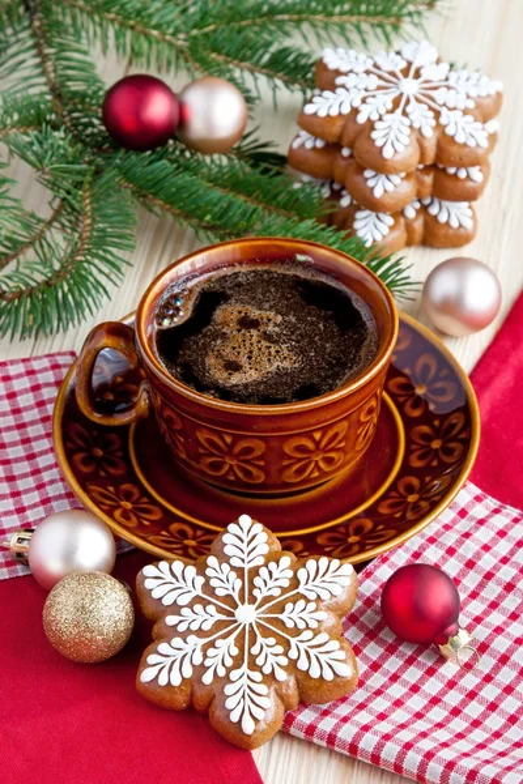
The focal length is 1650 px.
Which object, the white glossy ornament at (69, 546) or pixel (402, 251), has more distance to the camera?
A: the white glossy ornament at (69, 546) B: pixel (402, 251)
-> B
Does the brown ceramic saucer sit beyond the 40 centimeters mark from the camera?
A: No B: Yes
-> B
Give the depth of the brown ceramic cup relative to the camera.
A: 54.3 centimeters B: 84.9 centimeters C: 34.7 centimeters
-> A
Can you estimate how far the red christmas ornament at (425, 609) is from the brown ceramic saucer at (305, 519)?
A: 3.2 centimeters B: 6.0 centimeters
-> B
